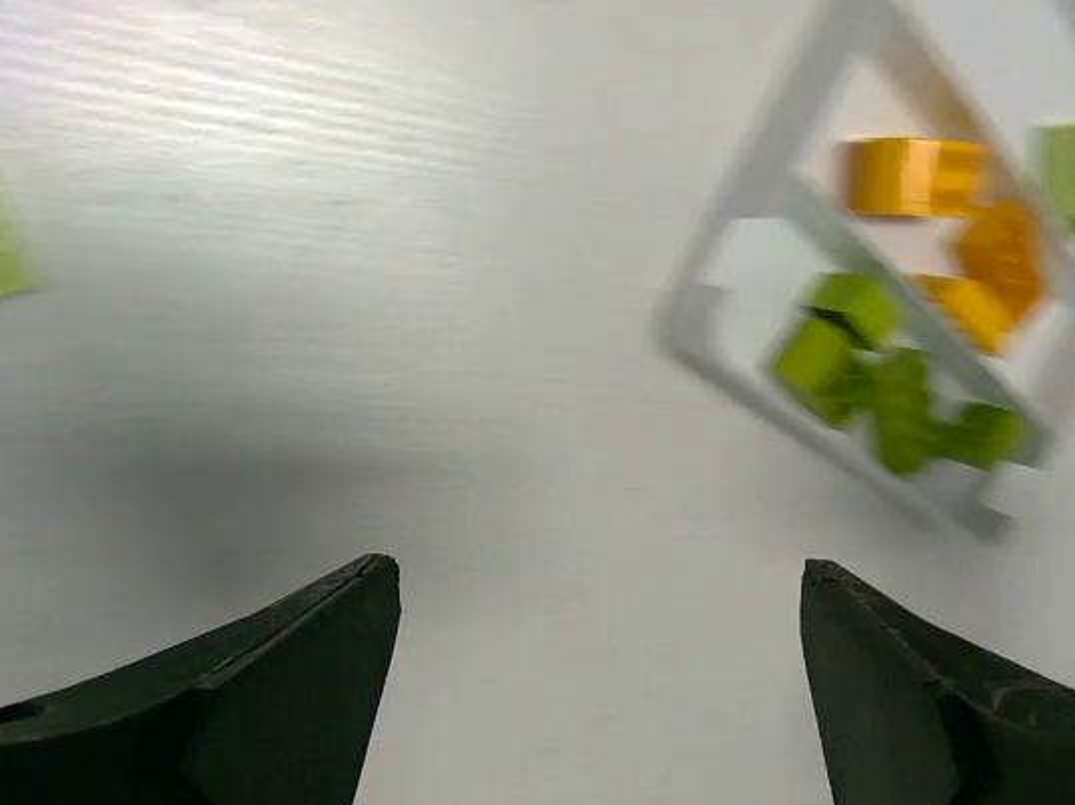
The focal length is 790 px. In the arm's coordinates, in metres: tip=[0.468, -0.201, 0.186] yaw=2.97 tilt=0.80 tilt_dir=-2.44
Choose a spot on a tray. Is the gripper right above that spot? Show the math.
Tray: pixel (706, 330)
Where the gripper would land: (359, 416)
Error right in the image: about 0.155 m
Error up in the image: about 0.021 m
Image right, in the arm's axes = (cos(yaw), sin(yaw)) = (cos(2.97), sin(2.97)) = (-0.985, 0.171)
Image up, in the arm's axes = (-sin(yaw), cos(yaw)) = (-0.171, -0.985)
Move = error right * image right + error up * image up = 0.155 * (-0.985, 0.171) + 0.021 * (-0.171, -0.985) = (-0.156, 0.006) m
Goal = tip + move = (0.468, -0.201) + (-0.156, 0.006) = (0.312, -0.195) m
Length of the move = sqrt((-0.156)^2 + 0.006^2) = 0.156 m
Lined up (within 0.02 m)? 0.156 >= 0.02, so no
